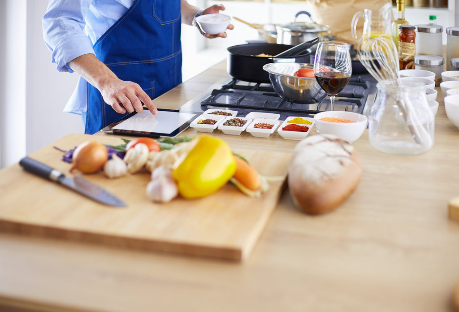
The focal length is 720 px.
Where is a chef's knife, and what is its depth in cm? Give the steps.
Position in the image: (71, 182)
Endpoints: (20, 160), (125, 205)
Apparent size = sqrt((125 - 20)^2 + (205 - 160)^2) = 114 px
True size ≈ 22.4 cm
Depth = focal length * true size / apparent size = 720 * 22.4 / 114 = 141.5 cm
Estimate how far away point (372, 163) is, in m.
1.582
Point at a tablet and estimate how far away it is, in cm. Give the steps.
Position in the image: (153, 123)
Endpoints: (101, 130), (201, 114)
Apparent size = sqrt((201 - 101)^2 + (130 - 114)^2) = 101 px
True size ≈ 25.5 cm
Depth = focal length * true size / apparent size = 720 * 25.5 / 101 = 181.8 cm
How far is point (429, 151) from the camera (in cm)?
164.7
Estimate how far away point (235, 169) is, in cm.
141.7
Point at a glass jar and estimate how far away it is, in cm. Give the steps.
Position in the image: (401, 119)
Endpoints: (395, 81), (407, 153)
Apparent size = sqrt((407 - 395)^2 + (153 - 81)^2) = 73 px
True size ≈ 16.3 cm
Depth = focal length * true size / apparent size = 720 * 16.3 / 73 = 160.8 cm
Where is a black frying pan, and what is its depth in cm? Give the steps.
Position in the image: (255, 64)
Endpoints: (226, 67), (309, 51)
Apparent size = sqrt((309 - 226)^2 + (67 - 51)^2) = 85 px
True size ≈ 25.5 cm
Depth = focal length * true size / apparent size = 720 * 25.5 / 85 = 216.0 cm
